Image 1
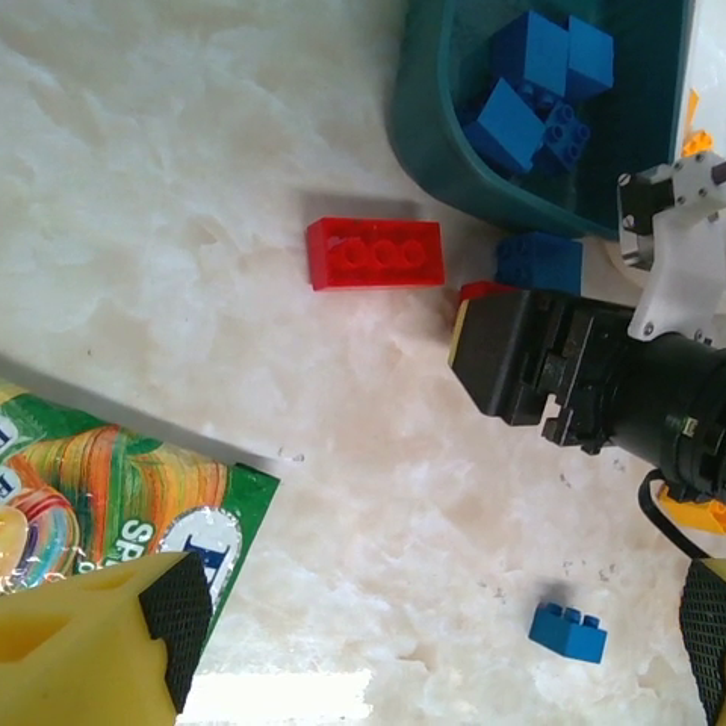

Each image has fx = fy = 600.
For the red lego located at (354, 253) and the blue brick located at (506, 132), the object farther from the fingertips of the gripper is the blue brick.
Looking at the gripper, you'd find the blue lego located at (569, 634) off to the right in this shot.
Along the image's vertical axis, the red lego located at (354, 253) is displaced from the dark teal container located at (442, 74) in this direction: down.
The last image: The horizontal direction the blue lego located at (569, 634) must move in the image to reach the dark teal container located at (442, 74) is left.
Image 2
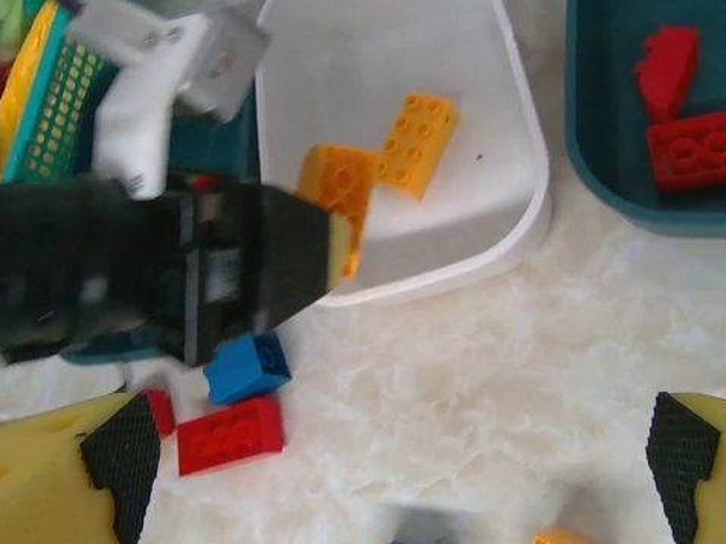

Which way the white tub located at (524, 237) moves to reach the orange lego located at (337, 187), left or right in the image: left.
